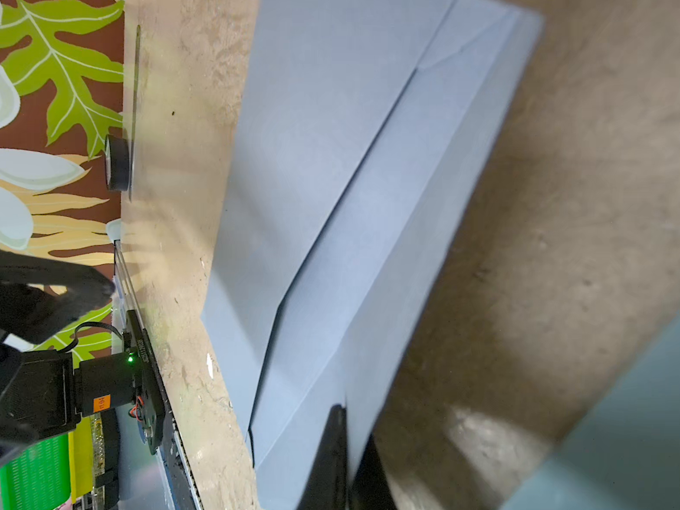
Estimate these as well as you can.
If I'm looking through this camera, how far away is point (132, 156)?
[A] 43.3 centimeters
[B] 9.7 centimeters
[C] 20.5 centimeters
A
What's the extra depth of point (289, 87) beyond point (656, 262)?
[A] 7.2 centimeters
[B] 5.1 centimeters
A
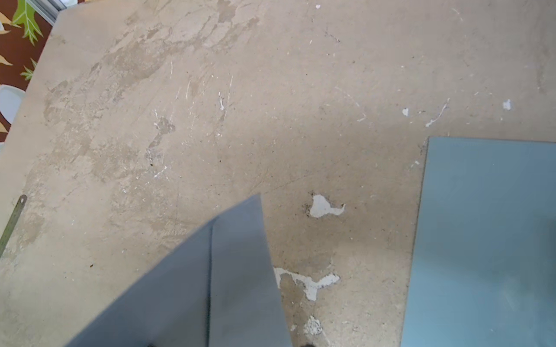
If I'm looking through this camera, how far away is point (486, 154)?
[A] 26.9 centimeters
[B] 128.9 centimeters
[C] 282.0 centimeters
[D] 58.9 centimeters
A
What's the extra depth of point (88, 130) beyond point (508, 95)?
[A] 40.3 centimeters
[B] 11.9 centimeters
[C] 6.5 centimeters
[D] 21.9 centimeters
B
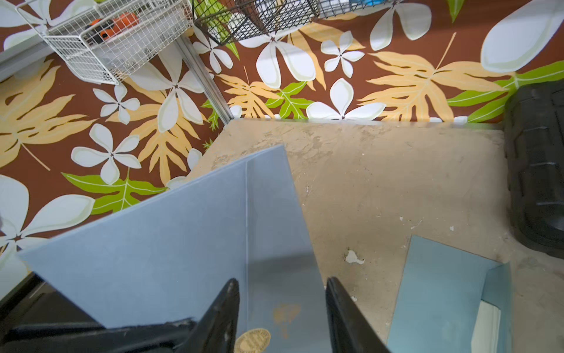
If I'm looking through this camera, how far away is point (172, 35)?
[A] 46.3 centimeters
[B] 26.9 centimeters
A
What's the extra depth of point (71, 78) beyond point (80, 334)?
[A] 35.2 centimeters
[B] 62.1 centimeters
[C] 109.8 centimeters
A
